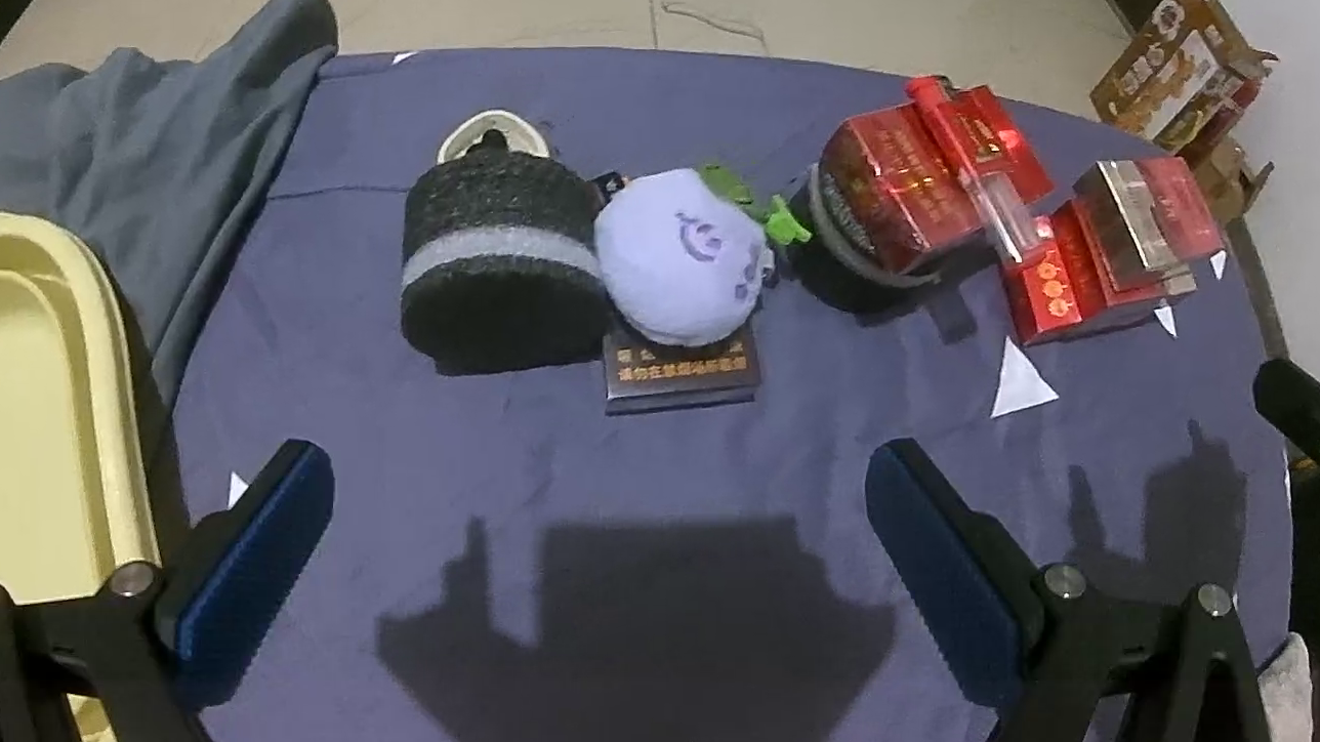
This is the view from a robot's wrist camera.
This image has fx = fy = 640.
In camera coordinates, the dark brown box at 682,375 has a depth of 0.219 meters.
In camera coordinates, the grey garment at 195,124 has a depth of 0.256 meters.
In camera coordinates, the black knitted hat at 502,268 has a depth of 0.184 meters.
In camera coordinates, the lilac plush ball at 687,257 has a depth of 0.200 meters.
